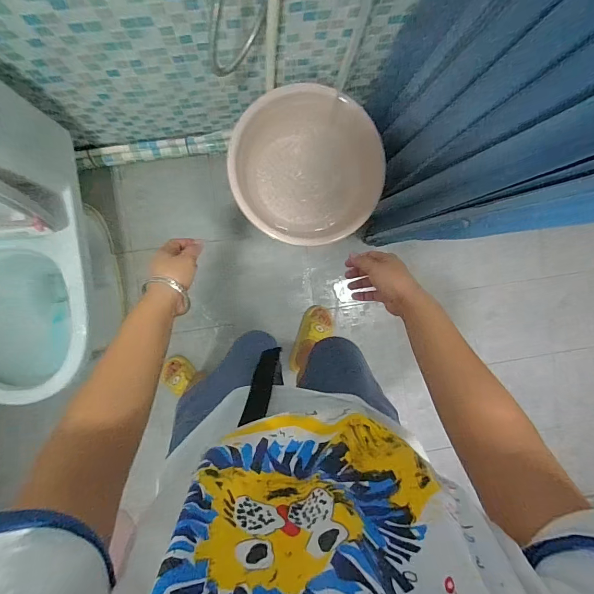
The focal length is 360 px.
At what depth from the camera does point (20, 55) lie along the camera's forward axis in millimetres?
697

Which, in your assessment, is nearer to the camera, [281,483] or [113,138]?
[281,483]

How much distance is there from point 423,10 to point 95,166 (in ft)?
3.293

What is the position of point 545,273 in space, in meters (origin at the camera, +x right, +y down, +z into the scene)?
(1.035, -0.097, 1.512)

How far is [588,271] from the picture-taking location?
1.494 m

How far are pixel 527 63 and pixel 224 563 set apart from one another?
2.391ft

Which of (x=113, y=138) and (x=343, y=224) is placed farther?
(x=113, y=138)

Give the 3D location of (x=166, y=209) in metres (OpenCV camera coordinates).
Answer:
(-0.476, -0.319, 1.322)

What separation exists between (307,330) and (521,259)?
947 mm

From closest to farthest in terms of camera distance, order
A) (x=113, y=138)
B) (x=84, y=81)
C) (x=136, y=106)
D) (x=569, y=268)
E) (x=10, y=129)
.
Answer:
(x=10, y=129), (x=84, y=81), (x=136, y=106), (x=113, y=138), (x=569, y=268)

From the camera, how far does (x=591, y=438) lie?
154.2 cm

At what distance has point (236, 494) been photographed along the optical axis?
271 mm

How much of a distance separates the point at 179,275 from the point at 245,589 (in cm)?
34.3

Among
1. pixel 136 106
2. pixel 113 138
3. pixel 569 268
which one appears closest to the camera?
pixel 136 106

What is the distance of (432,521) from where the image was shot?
239mm

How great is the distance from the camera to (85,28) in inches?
26.09

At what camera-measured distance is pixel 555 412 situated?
1.540 m

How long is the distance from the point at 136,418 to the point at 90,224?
3.359 ft

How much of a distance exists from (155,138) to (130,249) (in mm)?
402

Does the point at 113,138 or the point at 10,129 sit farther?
the point at 113,138

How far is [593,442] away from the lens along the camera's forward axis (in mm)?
1541

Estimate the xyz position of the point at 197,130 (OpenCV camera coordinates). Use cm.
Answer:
(-30.9, -51.7, 112.8)

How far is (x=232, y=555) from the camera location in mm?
225
